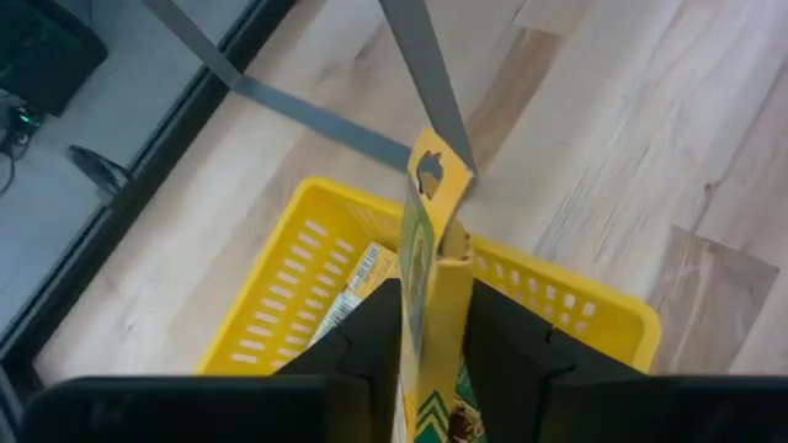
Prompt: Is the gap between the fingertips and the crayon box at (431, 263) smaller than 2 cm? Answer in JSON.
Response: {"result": false}

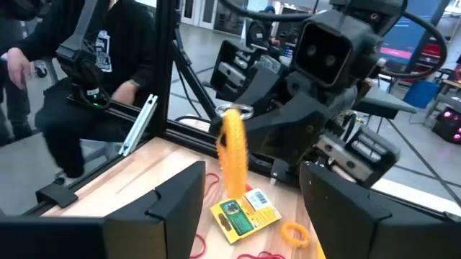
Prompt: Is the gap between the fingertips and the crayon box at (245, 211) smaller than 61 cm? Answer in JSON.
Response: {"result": true}

